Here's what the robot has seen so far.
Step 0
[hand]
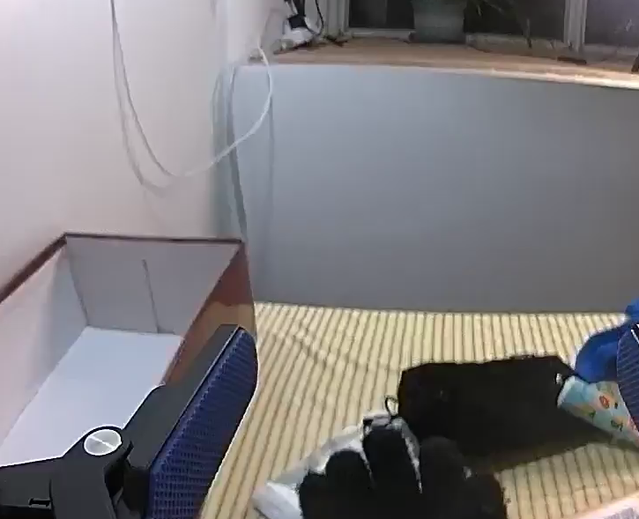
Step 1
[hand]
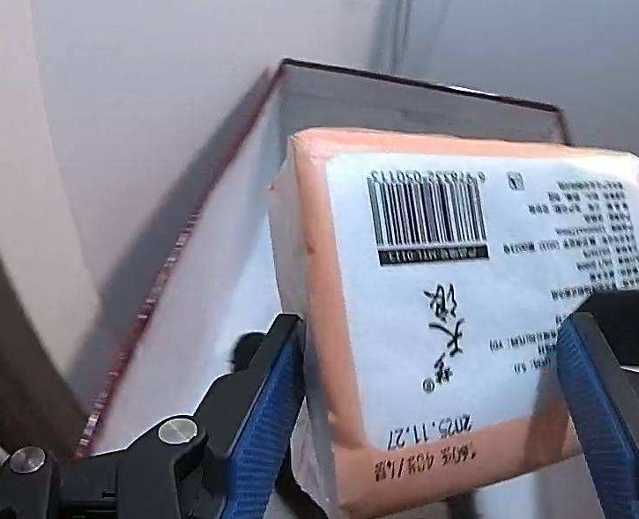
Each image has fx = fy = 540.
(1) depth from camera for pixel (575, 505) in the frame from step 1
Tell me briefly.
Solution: 20.0 cm.
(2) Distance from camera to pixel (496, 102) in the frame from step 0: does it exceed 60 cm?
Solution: yes
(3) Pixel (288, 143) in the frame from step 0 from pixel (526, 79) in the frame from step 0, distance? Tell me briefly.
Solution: 37.5 cm or so.
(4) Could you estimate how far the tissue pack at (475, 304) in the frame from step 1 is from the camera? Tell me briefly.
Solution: 10.9 cm.
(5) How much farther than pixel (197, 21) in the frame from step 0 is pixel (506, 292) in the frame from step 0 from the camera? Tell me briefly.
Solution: 16.9 cm behind.
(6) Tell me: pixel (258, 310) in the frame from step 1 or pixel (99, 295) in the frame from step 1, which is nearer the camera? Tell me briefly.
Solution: Pixel (99, 295) in the frame from step 1 is the nearer one.
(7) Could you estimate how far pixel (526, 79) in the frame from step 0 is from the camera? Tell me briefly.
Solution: Pixel (526, 79) in the frame from step 0 sits about 71.0 cm away.
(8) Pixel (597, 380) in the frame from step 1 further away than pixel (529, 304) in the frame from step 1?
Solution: no
